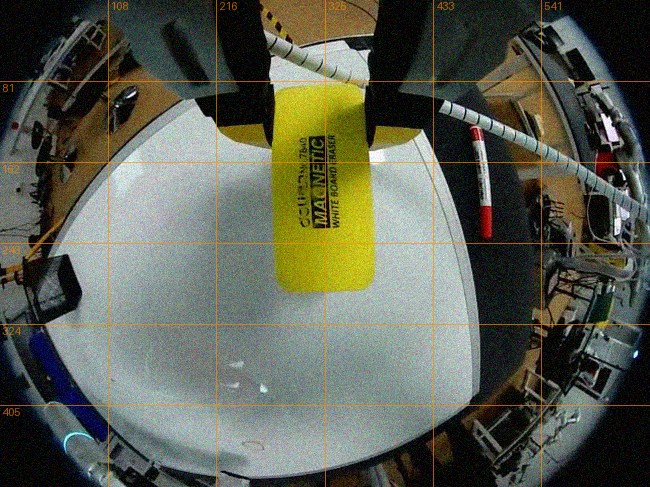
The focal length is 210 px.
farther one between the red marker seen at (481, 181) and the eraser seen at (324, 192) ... The red marker
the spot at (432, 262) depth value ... 19.3cm
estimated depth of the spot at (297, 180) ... 9.3cm
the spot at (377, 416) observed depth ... 20.8cm
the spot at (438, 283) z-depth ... 19.6cm
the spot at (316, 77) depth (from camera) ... 16.6cm
